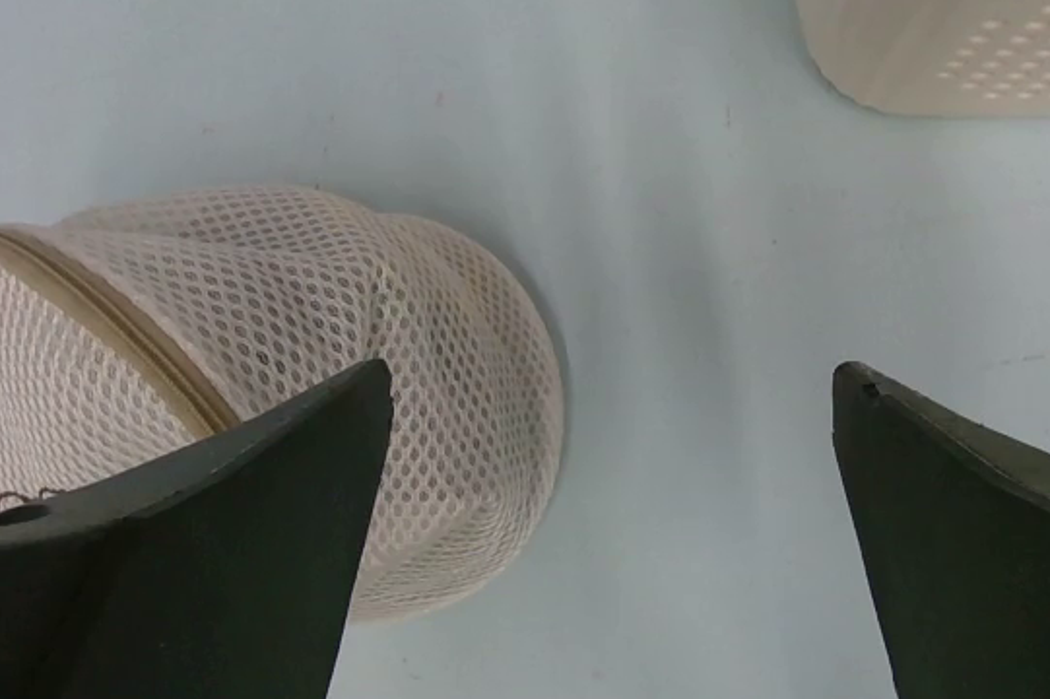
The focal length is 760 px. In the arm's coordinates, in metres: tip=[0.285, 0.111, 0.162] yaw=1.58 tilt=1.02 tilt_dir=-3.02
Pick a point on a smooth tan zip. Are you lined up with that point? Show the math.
Smooth tan zip: pixel (43, 266)
Spot straight below the gripper: (685, 383)
Error right in the picture ≈ -0.135 m
Error up in the picture ≈ 0.027 m
Picture right, in the arm's axes = (cos(yaw), sin(yaw)) = (cos(1.58), sin(1.58)) = (-0.009, 1.000)
Picture up, in the arm's axes = (-sin(yaw), cos(yaw)) = (-1.000, -0.009)
Move = error right * picture right + error up * picture up = -0.135 * (-0.009, 1.000) + 0.027 * (-1.000, -0.009) = (-0.026, -0.135) m
Target = tip + move = (0.285, 0.111) + (-0.026, -0.135) = (0.259, -0.024) m
Length of the move = sqrt((-0.026)^2 + (-0.135)^2) = 0.137 m
Lined up (within 0.02 m)? 0.137 >= 0.02, so no
